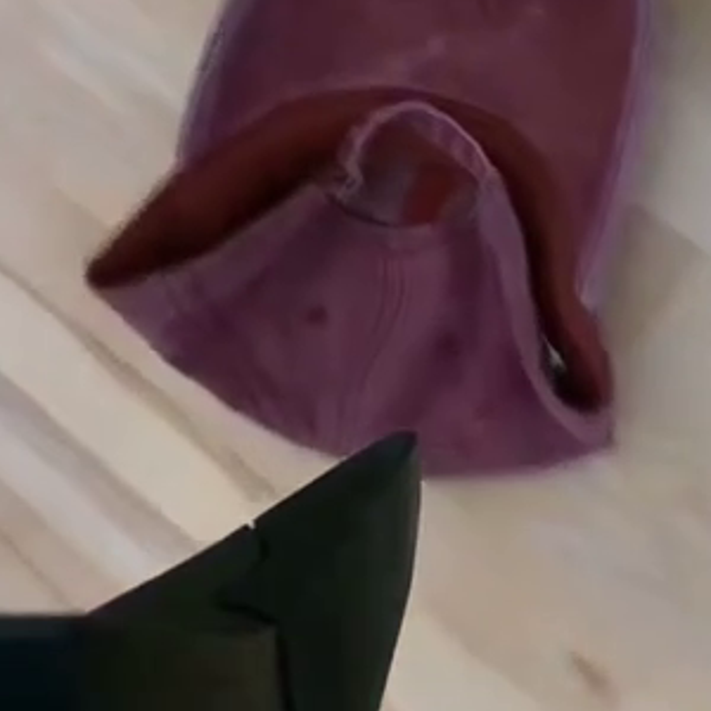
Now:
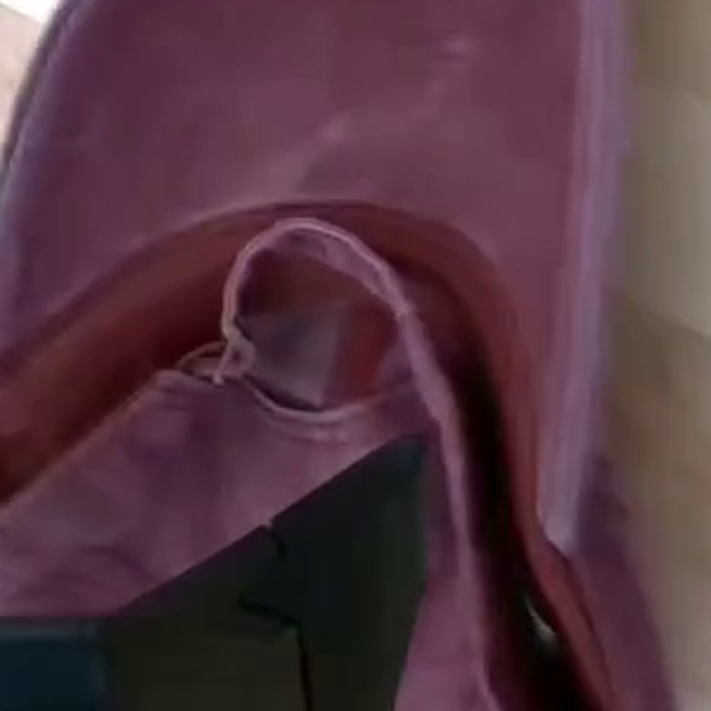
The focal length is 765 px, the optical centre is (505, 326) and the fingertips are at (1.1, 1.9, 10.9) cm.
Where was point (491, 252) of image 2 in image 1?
[541, 147]
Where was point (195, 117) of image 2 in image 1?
[344, 14]
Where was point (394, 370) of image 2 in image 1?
[455, 209]
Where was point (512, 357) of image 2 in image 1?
[556, 212]
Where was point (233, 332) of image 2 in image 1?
[354, 168]
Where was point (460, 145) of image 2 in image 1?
[525, 75]
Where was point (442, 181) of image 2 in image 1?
[509, 95]
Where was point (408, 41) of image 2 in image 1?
out of view
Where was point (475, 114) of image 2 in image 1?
[538, 58]
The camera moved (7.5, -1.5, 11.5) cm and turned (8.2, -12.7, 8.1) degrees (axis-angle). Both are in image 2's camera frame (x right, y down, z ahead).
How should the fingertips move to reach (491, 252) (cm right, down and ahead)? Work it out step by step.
In image 1: (541, 147)
Lens distortion: small
Corrected for the turn = (541, 147) rotated by (-8.2, 12.7, -8.1) degrees = (694, 240)
Disparity in x = 694 − 491 = 203 px
Pixels from centre = 694 − 505 = 189 px
Depth = (focal length × move right − pixels from centre × move ahead) ÷ disparity = (765 × 7.5 − 189 × 11.5) ÷ 203 = (5737.5 − 2173.5) ÷ 203 = 3564 ÷ 203 = 17.6 cm
Right of the camera = (x − centre x) × depth ÷ focal length = (491 − 505) × 17.6 ÷ 765 = -0.3 cm
Down from the camera = (y − centre y) × depth ÷ focal length = (252 − 326) × 17.6 ÷ 765 = -1.7 cm
From the fingertips = (right, down, depth) − fingertips = (-0.3, -1.7, 17.6) − (1.1, 1.9, 10.9) = (-1.4, -3.6, 6.7) cm
If I closed now, would that point be between the fingertips? no
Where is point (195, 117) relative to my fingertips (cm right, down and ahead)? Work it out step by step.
In image 1: (344, 14)
Lens distortion: small
Corrected for the turn = (344, 14) rotated by (-8.2, 12.7, -8.1) degrees = (487, 154)
Disparity in x = 487 − 195 = 292 px
Pixels from centre = 487 − 505 = -18 px
Depth = (focal length × move right − pixels from centre × move ahead) ÷ disparity = (765 × 7.5 − (-18) × 11.5) ÷ 292 = (5737.5 − (-207)) ÷ 292 = 5944.5 ÷ 292 = 20.4 cm
Right of the camera = (x − centre x) × depth ÷ focal length = (195 − 505) × 20.4 ÷ 765 = -8.3 cm
Down from the camera = (y − centre y) × depth ÷ focal length = (117 − 326) × 20.4 ÷ 765 = -5.6 cm
From the fingertips = (right, down, depth) − fingertips = (-8.3, -5.6, 20.4) − (1.1, 1.9, 10.9) = (-9.4, -7.5, 9.5) cm
If I closed now, would that point be between the fingertips? no
